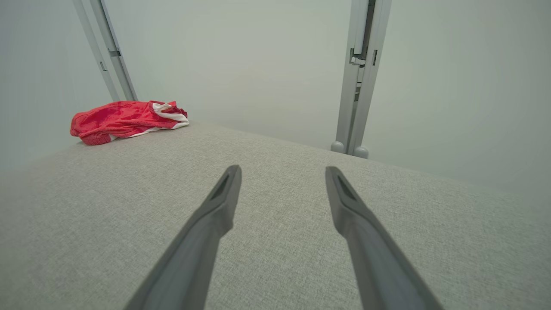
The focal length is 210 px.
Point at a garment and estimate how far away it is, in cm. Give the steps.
Pixel: (125, 121)
Edges: (70, 131), (180, 108)
Apparent size = √((180 - 70)² + (131 - 108)²) = 112 px
Actual size ≈ 22.5 cm
Depth = focal length × actual size / apparent size = 210 × 22.5 / 112 = 42.2 cm
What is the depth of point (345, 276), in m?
0.178
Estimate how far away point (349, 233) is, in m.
0.077
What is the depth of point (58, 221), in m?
0.248
